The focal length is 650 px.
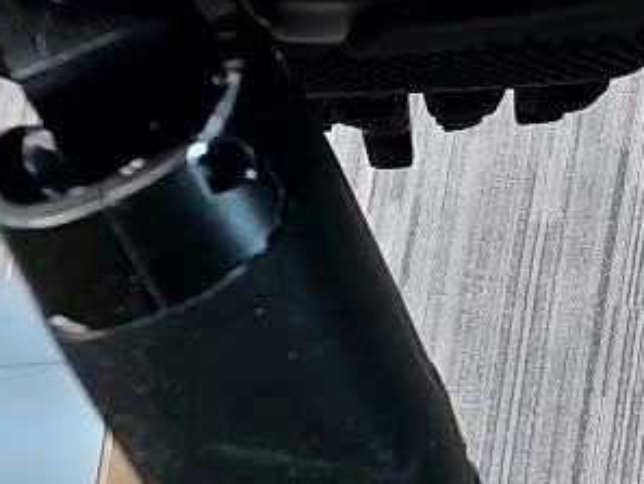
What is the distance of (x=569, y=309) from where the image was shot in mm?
681

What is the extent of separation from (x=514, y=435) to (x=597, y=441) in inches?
3.72

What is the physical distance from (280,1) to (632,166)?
676mm

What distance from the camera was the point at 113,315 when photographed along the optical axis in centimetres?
7.4

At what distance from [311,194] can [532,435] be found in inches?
27.15

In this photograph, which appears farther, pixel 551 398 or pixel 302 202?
pixel 551 398

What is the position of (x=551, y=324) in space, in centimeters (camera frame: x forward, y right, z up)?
(69.3, 25.0, -8.9)

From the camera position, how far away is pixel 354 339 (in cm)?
7.9

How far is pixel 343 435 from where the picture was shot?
0.080 meters

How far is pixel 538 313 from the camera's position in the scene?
707mm

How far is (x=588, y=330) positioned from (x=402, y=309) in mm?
639

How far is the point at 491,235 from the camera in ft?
2.533

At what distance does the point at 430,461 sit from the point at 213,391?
3.0 centimetres

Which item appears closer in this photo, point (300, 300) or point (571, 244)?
point (300, 300)

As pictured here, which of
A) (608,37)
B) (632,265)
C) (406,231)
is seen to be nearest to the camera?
(608,37)

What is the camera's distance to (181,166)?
68 millimetres

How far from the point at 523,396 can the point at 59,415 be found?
2.037 ft

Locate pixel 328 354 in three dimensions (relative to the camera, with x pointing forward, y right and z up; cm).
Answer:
(7.7, 0.1, -1.3)

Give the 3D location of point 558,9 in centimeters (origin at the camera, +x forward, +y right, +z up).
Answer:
(6.2, 2.3, 2.3)

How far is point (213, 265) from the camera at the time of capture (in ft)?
0.235

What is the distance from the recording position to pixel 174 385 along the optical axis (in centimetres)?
7.6

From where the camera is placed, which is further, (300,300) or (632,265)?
(632,265)

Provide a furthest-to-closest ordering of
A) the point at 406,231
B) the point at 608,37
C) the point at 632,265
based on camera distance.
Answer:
the point at 406,231
the point at 632,265
the point at 608,37
